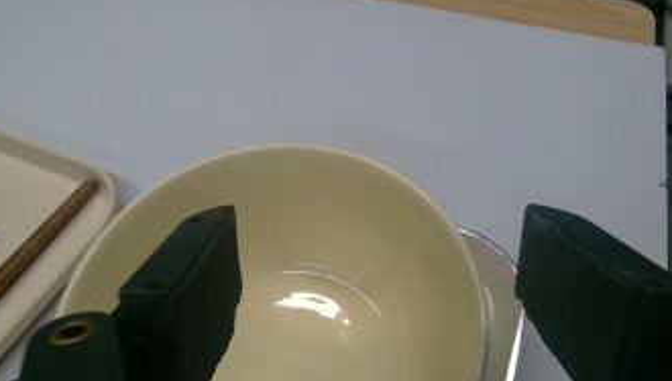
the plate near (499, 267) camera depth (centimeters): 18.5
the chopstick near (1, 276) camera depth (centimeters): 20.2
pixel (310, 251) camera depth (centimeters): 18.2
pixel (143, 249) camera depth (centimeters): 14.9
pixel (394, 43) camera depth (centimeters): 31.7
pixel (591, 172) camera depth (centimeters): 23.6
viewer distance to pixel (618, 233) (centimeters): 21.2
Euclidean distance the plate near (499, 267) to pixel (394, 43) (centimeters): 19.2
